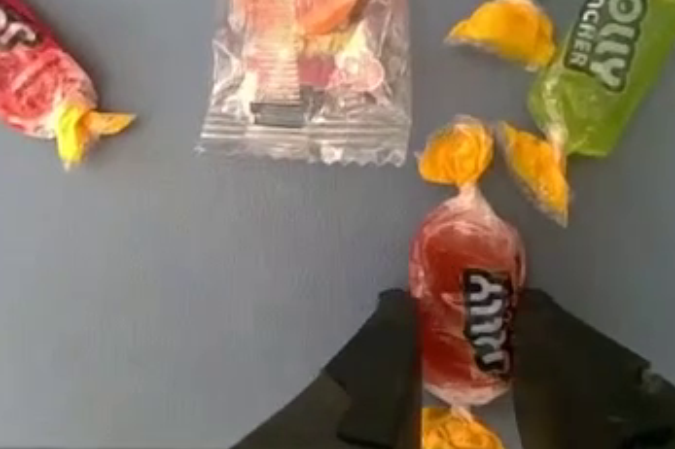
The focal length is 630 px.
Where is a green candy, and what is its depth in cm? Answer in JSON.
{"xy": [613, 41], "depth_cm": 10.1}
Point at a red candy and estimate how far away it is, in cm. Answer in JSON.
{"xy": [461, 296], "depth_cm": 10.1}
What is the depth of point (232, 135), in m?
0.108
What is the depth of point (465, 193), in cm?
10.2
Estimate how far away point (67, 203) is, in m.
0.110
